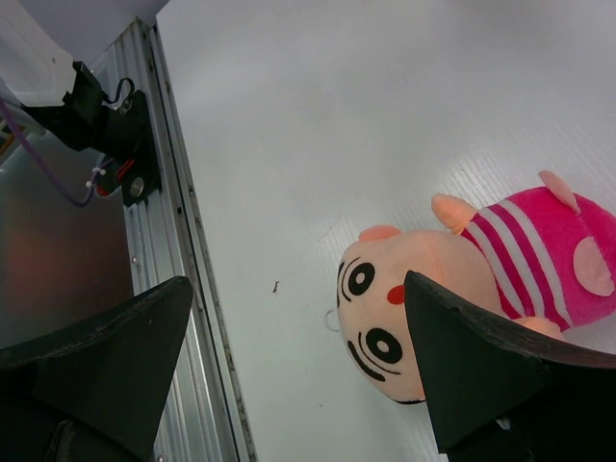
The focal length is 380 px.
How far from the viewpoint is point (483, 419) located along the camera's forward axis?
0.08 m

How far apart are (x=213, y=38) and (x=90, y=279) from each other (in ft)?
1.28

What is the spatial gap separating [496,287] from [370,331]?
0.07m

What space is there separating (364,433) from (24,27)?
0.51 m

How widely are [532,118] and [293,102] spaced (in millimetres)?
243

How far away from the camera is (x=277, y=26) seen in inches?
18.81

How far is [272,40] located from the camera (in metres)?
0.47

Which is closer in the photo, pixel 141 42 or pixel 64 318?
pixel 64 318

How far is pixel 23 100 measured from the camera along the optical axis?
16.82 inches

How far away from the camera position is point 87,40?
69.8 cm

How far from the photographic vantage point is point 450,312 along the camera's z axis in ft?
0.33

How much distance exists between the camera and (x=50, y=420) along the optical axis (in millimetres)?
69

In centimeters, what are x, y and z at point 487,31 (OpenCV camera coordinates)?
(15.5, -17.6, 32.8)

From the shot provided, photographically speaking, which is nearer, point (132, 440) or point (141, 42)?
point (132, 440)

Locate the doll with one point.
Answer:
[400,318]

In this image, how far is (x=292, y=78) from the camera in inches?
17.31

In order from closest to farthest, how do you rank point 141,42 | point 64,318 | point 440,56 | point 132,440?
point 132,440, point 440,56, point 64,318, point 141,42

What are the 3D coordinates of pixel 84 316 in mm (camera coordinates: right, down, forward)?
(-317, 116, 529)
